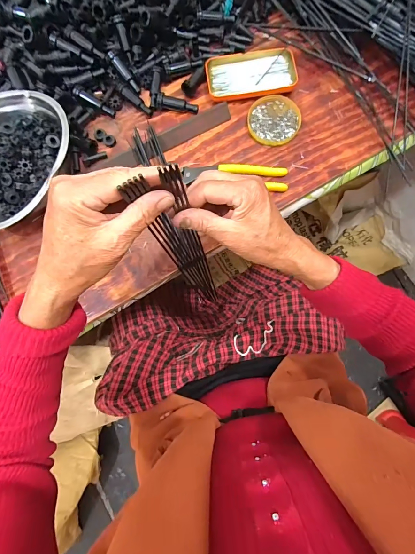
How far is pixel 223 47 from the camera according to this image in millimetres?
495

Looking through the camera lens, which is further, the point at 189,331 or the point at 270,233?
the point at 189,331

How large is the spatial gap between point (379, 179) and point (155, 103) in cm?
93.4

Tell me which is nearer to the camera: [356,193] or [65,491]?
[65,491]

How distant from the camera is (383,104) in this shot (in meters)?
0.480

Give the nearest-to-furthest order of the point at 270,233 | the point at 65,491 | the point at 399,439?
the point at 399,439 → the point at 270,233 → the point at 65,491

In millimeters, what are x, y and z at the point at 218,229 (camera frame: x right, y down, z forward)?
(10, -46, 279)

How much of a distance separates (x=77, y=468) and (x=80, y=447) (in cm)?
5.6

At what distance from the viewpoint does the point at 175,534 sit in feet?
0.532

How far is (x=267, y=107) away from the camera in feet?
1.563

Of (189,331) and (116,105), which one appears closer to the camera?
(116,105)

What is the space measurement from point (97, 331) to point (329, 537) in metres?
0.684

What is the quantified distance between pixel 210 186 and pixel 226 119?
277mm

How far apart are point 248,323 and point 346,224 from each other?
0.783 metres

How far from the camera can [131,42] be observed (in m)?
0.474

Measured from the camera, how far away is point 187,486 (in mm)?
192

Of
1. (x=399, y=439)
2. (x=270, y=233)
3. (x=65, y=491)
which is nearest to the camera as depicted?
(x=399, y=439)

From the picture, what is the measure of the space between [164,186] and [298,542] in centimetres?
25.6

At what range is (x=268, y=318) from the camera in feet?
1.880

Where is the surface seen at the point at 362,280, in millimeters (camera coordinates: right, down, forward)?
(163, 3, 300)

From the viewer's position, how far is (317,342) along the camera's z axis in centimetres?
53.6

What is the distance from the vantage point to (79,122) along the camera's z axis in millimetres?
471

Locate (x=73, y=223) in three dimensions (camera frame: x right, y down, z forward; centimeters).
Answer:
(-10.0, -4.0, 21.2)
